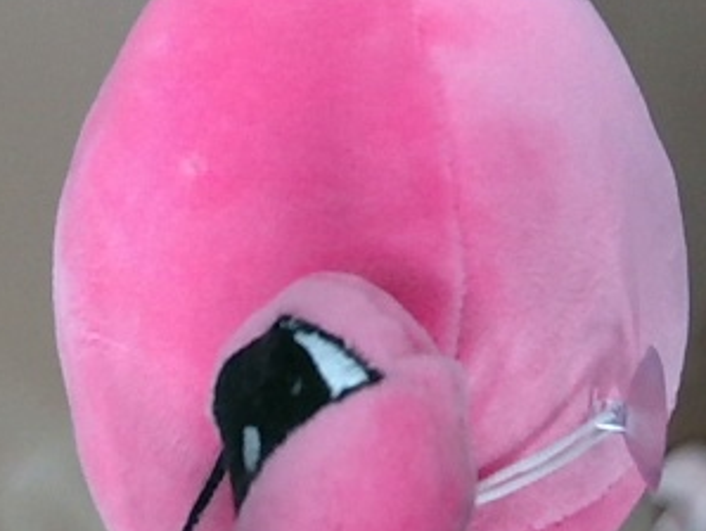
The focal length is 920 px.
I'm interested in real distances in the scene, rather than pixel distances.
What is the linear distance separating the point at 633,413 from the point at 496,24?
0.094 metres

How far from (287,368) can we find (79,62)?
0.436 m

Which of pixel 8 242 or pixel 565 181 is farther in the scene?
pixel 8 242

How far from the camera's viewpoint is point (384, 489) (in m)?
0.141

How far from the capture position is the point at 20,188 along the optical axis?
1.916 feet

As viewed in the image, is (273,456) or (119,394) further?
(119,394)

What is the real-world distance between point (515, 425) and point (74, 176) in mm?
116

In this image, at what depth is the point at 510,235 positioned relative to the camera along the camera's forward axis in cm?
19.9

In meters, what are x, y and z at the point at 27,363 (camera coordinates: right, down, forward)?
(-0.219, 0.065, 0.644)

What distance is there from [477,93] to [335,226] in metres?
0.043

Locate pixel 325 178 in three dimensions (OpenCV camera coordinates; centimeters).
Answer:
(-0.6, -1.9, 20.3)

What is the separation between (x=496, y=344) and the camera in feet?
0.628

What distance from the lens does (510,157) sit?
200 millimetres

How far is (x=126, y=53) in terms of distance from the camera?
0.759 feet

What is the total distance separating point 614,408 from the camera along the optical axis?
8.00 inches

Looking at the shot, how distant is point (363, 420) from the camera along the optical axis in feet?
0.484

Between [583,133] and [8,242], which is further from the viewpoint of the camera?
[8,242]

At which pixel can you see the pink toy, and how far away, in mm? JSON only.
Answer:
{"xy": [382, 186], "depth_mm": 203}
